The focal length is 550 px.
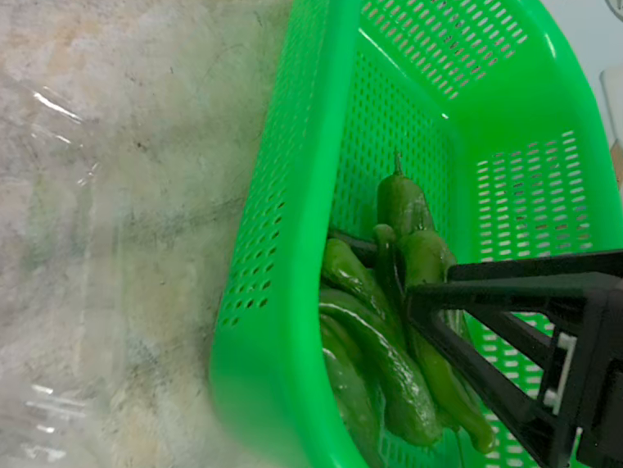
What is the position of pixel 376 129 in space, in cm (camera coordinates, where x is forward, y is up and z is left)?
(40.3, 6.9, -4.2)

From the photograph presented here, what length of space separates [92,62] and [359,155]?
18.6 centimetres

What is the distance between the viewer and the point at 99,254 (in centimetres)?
22.6

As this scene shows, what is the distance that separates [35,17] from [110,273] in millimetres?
118

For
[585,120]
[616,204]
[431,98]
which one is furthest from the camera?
[431,98]

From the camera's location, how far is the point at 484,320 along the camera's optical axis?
0.800 feet

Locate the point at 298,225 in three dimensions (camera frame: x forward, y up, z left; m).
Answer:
(0.177, 0.002, 0.006)

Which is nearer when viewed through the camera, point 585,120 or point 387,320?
point 387,320

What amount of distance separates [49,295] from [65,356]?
23mm

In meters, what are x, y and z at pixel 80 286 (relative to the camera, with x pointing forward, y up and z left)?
(0.216, -0.021, 0.096)

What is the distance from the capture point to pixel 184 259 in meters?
0.259

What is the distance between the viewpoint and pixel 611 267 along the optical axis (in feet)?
0.816

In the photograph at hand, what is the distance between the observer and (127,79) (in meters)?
0.265

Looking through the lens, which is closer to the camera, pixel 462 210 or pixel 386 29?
pixel 386 29

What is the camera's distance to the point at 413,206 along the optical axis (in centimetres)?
33.8

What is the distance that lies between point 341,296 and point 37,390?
0.136 metres

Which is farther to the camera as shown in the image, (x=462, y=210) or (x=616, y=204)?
(x=462, y=210)

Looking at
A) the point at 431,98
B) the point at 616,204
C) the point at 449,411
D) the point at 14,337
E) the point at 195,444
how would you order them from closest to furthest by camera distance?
the point at 14,337, the point at 195,444, the point at 449,411, the point at 616,204, the point at 431,98

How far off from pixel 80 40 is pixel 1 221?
0.099 metres

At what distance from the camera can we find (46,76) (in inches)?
9.11

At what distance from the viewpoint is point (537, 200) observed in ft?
1.441

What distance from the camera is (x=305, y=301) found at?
0.168 metres

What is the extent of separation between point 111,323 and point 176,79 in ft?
0.437
